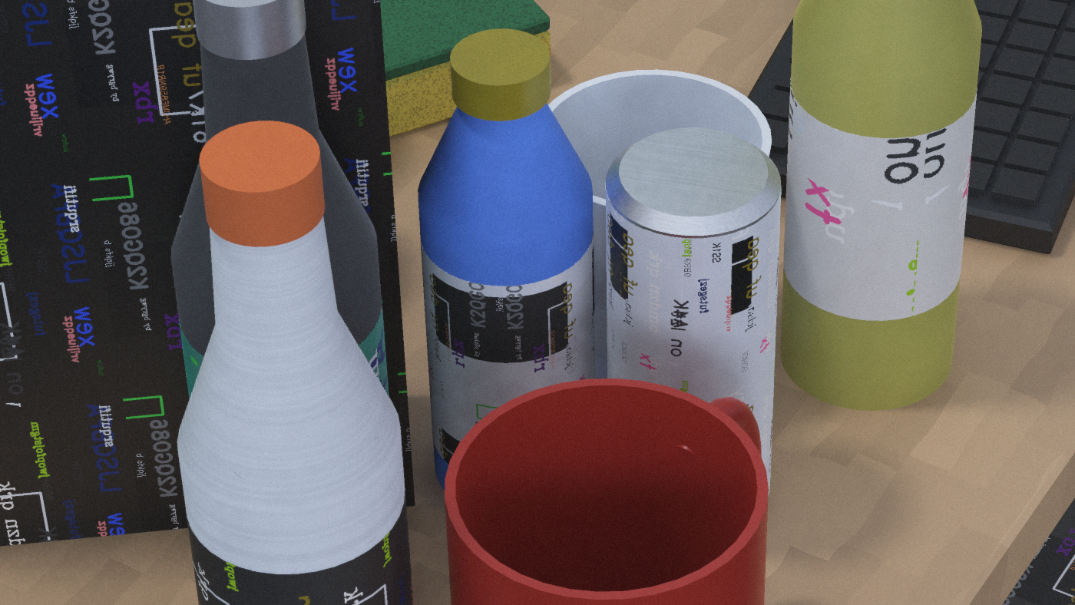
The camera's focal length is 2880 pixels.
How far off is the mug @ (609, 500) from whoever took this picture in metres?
0.854 m
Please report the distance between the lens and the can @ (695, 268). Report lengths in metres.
0.857 m
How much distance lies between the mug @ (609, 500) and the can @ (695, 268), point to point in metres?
0.074 m
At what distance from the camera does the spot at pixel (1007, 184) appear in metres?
1.052 m
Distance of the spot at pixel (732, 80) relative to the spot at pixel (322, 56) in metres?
0.333 m
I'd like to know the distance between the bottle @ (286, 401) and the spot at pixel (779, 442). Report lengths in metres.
0.275 m
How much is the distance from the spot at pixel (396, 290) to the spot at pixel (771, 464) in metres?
0.153 m
